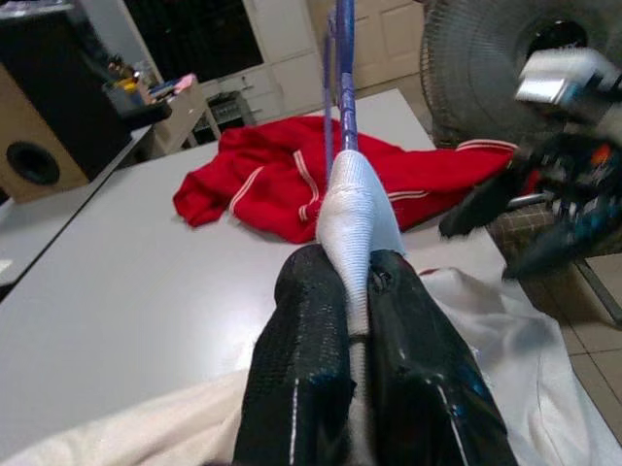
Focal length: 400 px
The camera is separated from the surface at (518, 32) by 74.1cm.
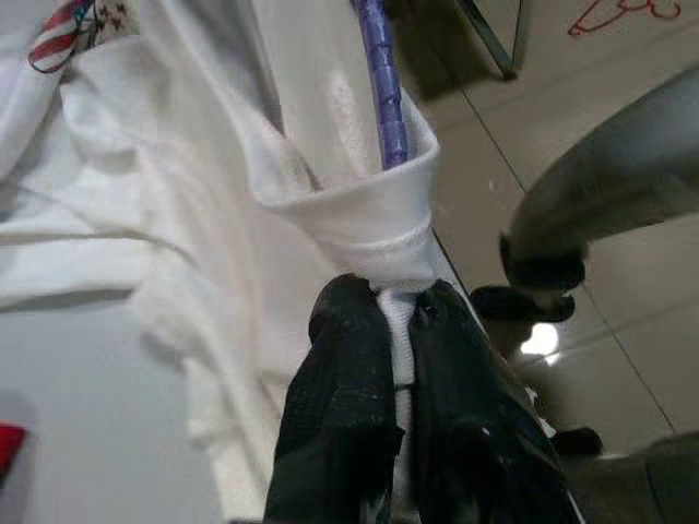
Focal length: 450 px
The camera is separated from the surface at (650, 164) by 32.0cm.
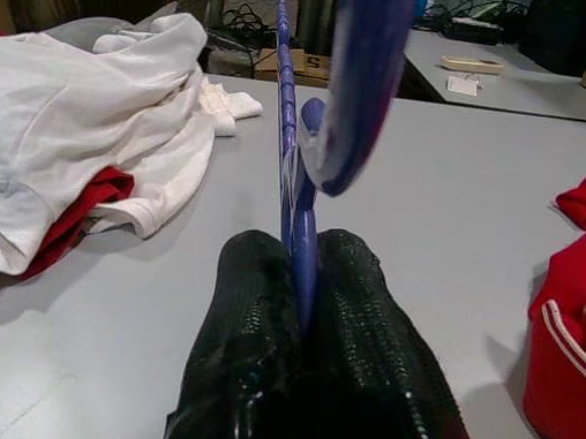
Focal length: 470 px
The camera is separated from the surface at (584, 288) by 32.7cm.
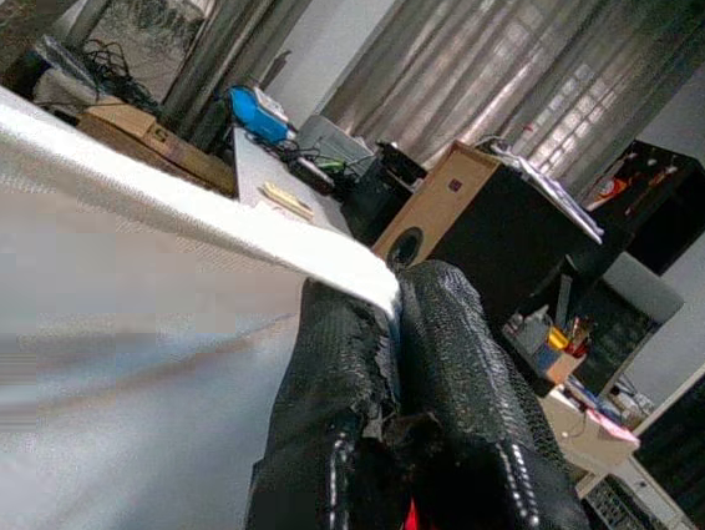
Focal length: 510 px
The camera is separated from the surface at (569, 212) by 95.9cm.
